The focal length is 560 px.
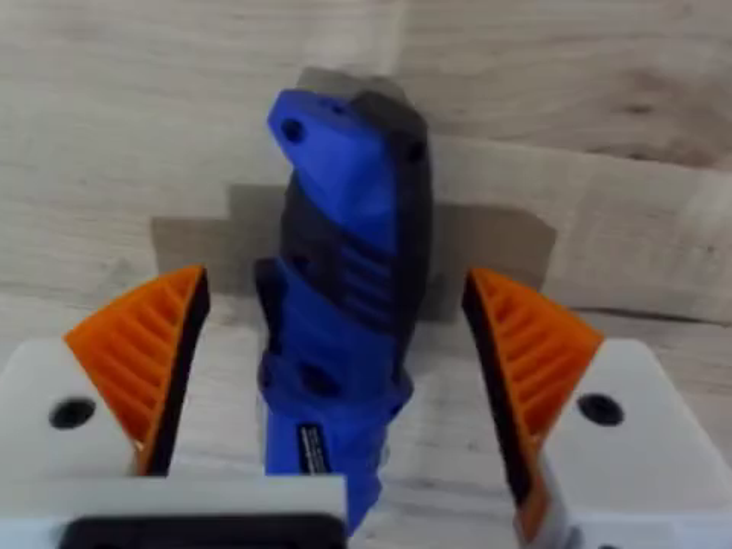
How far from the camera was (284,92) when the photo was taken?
0.18 meters

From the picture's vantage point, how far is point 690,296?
0.689ft

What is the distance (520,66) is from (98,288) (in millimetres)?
175

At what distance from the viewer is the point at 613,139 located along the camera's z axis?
0.586 ft

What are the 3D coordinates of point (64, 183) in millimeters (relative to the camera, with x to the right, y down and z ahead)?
(-108, -33, 192)

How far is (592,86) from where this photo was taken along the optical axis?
6.67 inches

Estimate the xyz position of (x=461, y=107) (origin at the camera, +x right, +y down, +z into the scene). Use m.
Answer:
(0.029, -0.052, 0.174)

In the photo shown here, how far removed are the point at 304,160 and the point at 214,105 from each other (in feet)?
0.12

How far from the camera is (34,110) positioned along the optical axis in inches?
6.98

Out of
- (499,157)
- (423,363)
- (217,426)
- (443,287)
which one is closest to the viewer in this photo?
(499,157)

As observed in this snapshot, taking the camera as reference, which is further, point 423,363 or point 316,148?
point 423,363

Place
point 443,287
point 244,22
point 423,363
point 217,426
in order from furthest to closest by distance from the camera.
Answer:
point 217,426 → point 423,363 → point 443,287 → point 244,22

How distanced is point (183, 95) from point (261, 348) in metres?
0.11

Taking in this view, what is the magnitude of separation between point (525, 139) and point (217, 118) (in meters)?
0.10

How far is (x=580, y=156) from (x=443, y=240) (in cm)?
5.1

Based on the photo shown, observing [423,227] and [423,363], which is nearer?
[423,227]

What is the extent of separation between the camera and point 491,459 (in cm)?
26.5

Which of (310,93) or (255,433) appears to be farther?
(255,433)

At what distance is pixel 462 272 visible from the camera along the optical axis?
0.679 feet

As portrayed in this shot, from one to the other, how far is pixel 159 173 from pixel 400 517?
0.698ft

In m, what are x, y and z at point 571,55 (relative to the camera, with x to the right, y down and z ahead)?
(0.059, -0.063, 0.165)

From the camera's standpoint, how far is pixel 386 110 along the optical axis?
0.17 metres

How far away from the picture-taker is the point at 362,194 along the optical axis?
0.15 m
